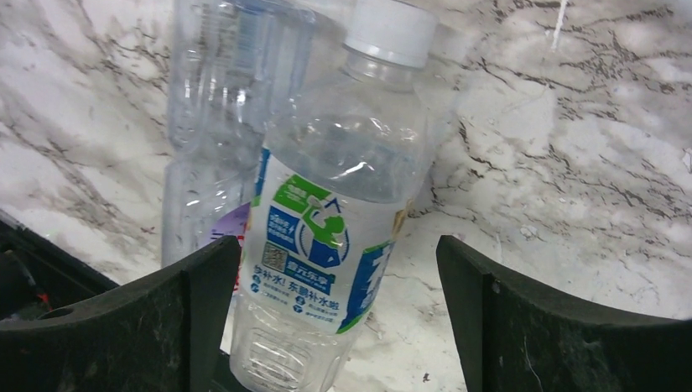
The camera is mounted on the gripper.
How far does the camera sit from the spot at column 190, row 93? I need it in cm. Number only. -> 20.9
